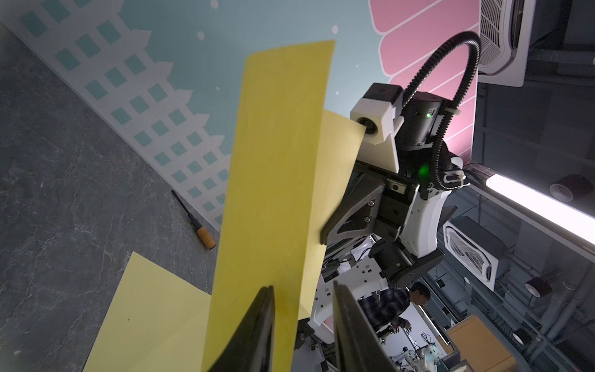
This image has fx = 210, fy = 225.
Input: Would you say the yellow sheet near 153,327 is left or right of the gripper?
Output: Left
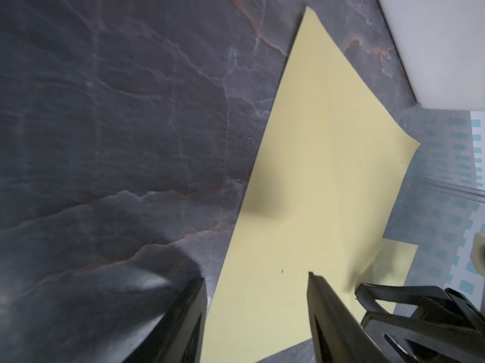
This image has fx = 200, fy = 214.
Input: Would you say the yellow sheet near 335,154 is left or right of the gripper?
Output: Right
